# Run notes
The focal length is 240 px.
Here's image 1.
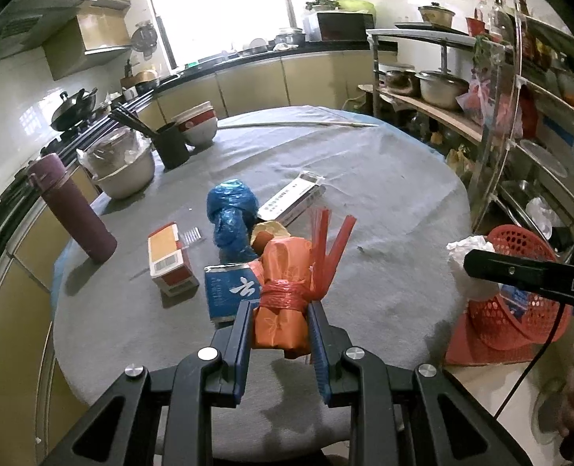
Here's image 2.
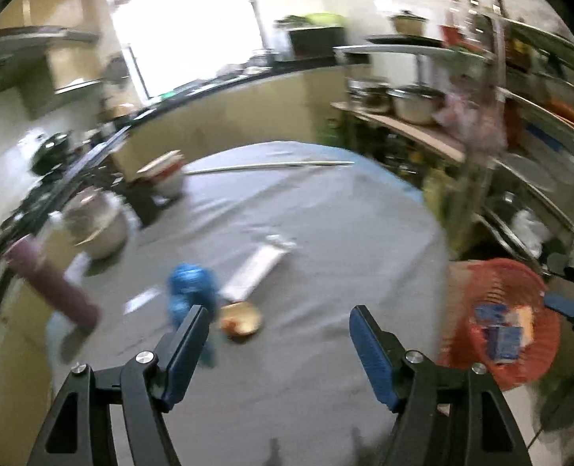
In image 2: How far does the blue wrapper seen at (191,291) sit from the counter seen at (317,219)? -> 24.3 centimetres.
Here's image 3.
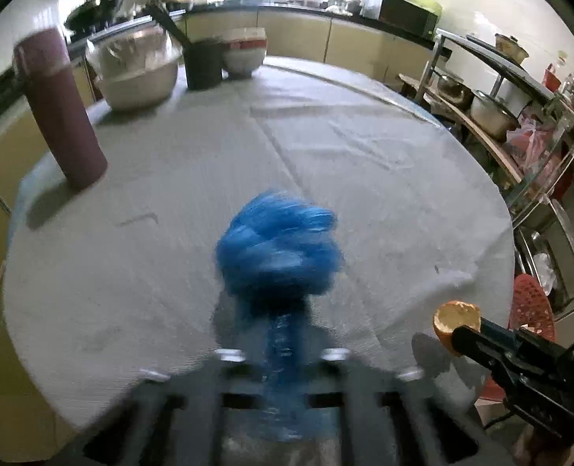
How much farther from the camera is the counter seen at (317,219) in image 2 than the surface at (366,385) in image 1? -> 36.2 centimetres.
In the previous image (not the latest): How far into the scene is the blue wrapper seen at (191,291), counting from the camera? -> 28.6 centimetres.
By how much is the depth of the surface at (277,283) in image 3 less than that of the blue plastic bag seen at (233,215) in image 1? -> 17.6 centimetres.
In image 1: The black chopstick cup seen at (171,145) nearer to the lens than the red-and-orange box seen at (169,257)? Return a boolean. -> False
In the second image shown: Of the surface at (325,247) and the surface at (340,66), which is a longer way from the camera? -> The surface at (340,66).
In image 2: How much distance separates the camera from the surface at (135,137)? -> 130.6 centimetres.
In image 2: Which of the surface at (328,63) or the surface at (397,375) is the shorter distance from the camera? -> The surface at (397,375).
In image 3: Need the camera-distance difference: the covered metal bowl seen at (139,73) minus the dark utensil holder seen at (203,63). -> -8.4 centimetres.
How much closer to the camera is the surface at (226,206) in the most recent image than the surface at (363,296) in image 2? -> 6.2 centimetres.
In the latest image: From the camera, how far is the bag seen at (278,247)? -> 11.1 centimetres.
